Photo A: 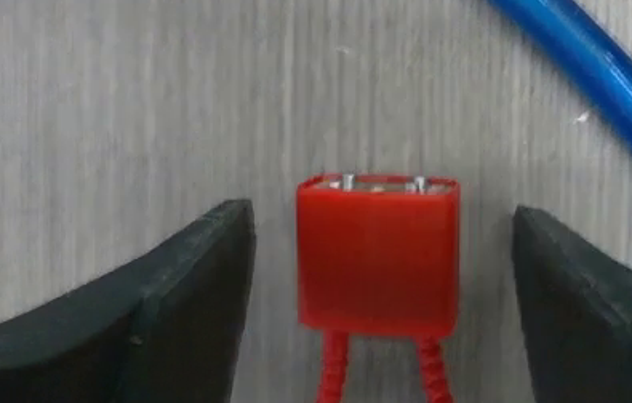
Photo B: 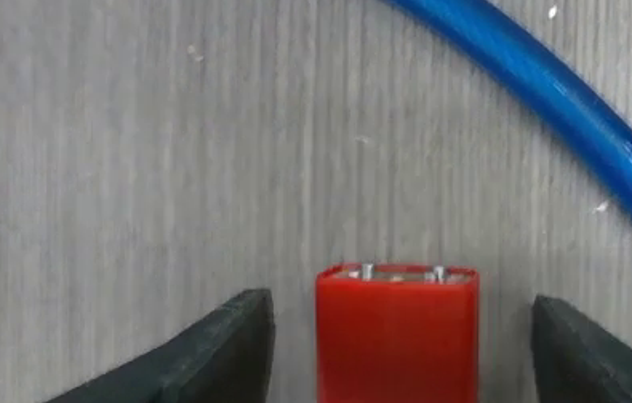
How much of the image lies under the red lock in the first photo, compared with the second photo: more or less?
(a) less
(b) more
b

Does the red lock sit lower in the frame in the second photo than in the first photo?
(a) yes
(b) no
a

